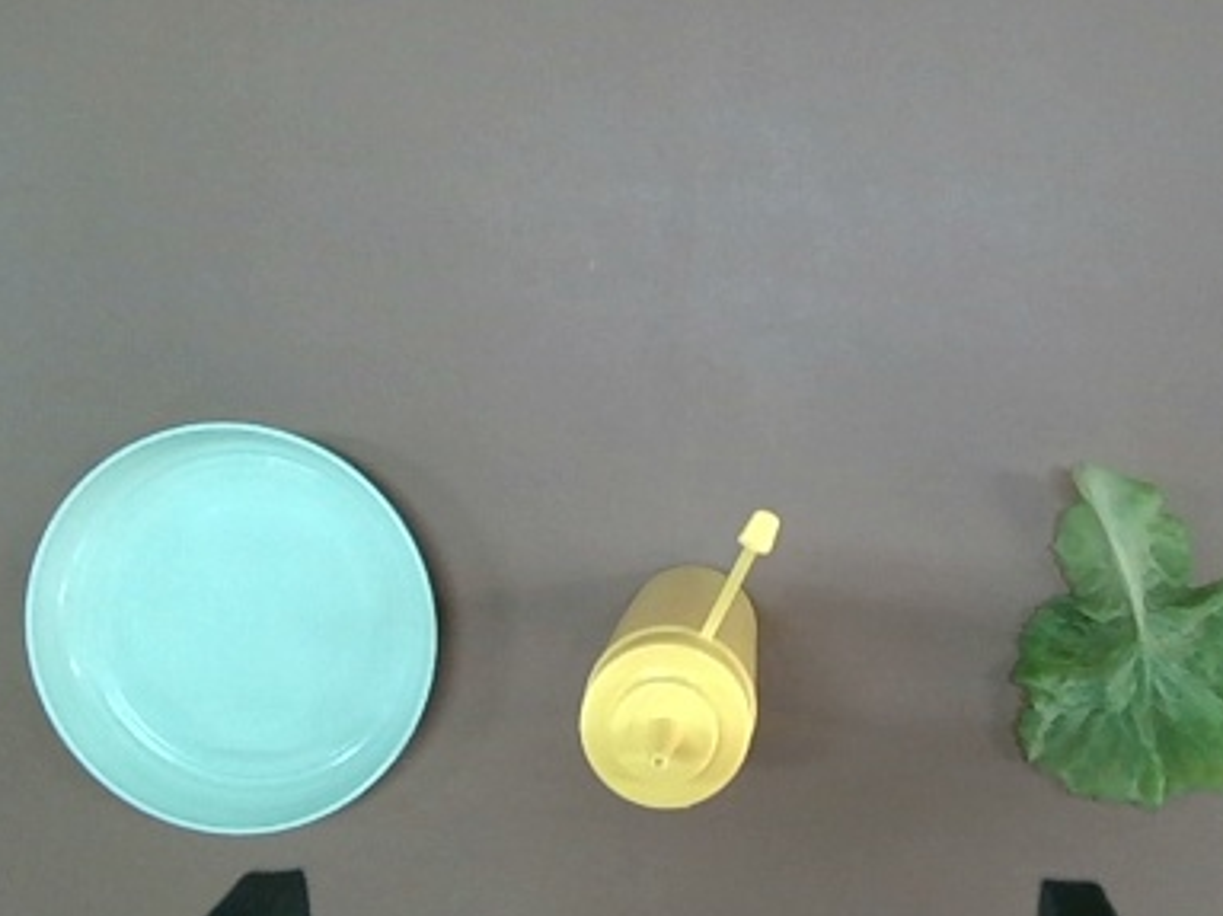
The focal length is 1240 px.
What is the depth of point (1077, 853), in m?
0.605
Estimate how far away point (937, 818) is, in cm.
60.5
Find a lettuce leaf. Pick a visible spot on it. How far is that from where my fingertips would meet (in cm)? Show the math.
Where the fingertips would meet: pixel (686, 911), depth ≈ 16.4 cm
Lettuce leaf: pixel (1138, 662), depth ≈ 57.4 cm
Forward = object depth − fingertip depth = 57.4 − 16.4 = 41.0 cm
Right of the fingertips ≈ 18.3 cm
Down from the fingertips ≈ 3.4 cm
Total distance = √(forward² + right² + down²) = √(41.0² + 18.3² + 3.4²) = 45.0 cm
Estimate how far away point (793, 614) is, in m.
0.600
